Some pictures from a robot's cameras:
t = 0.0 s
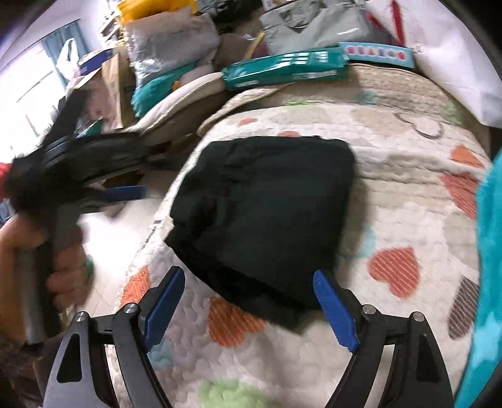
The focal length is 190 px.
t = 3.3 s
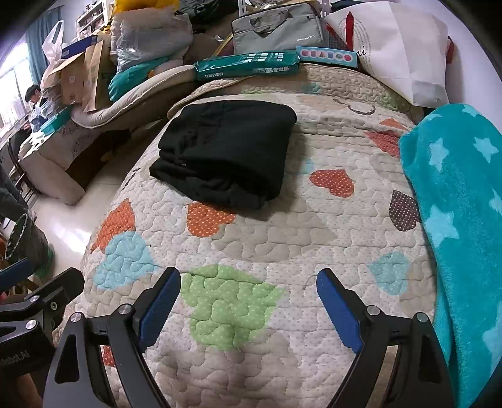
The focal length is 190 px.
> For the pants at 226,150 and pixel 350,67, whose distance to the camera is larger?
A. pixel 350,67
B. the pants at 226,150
A. pixel 350,67
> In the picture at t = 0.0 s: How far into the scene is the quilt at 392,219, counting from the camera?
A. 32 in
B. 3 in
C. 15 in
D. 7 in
D. 7 in
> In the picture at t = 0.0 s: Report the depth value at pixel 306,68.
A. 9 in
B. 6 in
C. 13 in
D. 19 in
C. 13 in
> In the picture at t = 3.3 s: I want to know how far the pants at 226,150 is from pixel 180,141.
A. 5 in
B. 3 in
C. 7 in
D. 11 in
B. 3 in
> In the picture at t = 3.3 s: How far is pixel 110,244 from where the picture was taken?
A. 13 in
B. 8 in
B. 8 in
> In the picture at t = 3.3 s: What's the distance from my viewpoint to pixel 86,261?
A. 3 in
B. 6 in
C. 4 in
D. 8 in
D. 8 in
